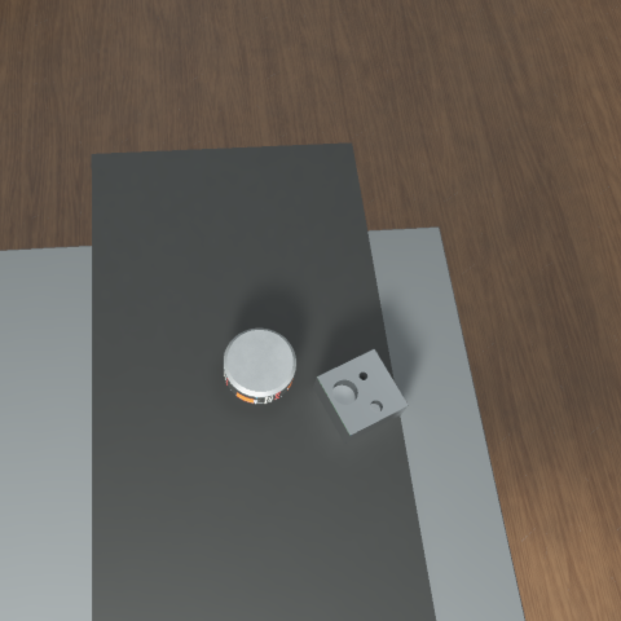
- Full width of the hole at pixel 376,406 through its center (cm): 1.5 centimetres
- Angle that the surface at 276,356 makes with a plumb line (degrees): 90°
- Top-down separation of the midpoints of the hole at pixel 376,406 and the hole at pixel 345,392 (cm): 3.9 centimetres
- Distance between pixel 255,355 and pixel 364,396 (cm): 13.4 centimetres
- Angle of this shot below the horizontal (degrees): 65°
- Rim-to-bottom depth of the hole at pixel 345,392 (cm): 2.0 centimetres
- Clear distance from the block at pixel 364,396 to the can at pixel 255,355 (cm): 2.6 centimetres
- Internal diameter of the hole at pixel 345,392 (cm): 3.0 centimetres
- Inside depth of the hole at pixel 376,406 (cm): 1.3 centimetres
